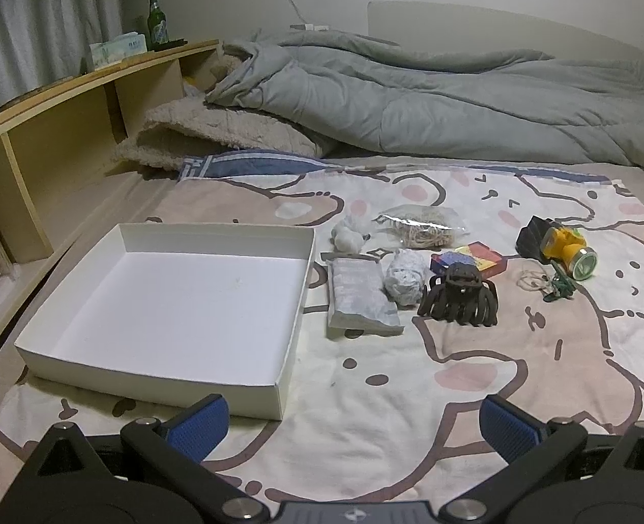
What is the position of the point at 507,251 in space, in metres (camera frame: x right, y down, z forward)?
(0.267, -0.020, 0.511)

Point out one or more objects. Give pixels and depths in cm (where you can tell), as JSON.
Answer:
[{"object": "cartoon blanket", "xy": [483, 370], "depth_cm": 33.4}, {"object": "grey packet", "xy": [360, 296], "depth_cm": 43.0}, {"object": "empty white box", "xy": [167, 294], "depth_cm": 47.8}, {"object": "green clip", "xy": [561, 288], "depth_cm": 41.2}, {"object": "red card box", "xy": [466, 260]}, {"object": "yellow headlamp", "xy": [567, 248], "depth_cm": 45.6}]

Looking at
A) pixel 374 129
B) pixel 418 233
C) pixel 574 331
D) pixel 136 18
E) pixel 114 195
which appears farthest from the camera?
pixel 136 18

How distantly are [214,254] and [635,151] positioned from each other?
108.0 cm

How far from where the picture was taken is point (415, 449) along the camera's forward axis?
10.75 inches

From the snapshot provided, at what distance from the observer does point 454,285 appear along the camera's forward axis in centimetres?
39.0

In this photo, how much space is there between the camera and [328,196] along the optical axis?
687 millimetres

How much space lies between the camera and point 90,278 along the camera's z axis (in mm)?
480

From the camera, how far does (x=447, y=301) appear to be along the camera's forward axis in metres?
0.398

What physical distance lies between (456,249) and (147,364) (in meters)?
0.428

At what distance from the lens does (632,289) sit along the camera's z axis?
1.327ft

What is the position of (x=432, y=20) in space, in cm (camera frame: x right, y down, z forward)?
(35.9, -87.1, 111.9)

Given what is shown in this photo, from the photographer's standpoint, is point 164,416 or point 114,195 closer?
point 164,416

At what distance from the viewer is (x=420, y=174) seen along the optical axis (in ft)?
2.257

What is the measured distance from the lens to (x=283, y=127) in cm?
84.2

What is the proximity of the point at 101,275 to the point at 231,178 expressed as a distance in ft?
1.137

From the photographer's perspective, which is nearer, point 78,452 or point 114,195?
point 78,452

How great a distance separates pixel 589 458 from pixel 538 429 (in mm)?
19
